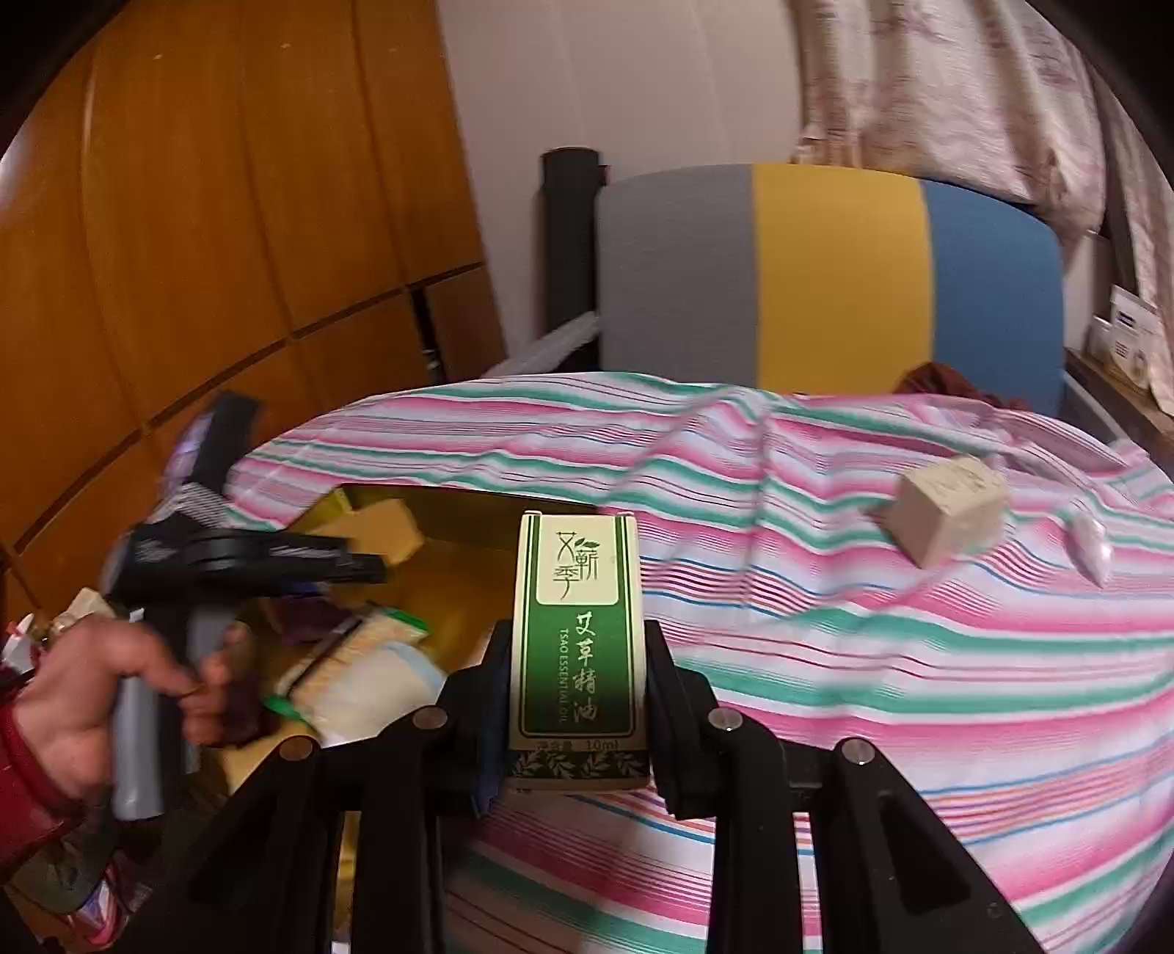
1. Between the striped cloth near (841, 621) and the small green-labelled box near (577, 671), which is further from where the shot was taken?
striped cloth
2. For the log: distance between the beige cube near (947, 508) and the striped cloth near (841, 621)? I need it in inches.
4.5
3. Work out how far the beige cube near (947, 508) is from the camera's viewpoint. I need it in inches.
8.7
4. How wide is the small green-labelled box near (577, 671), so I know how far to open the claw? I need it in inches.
1.2
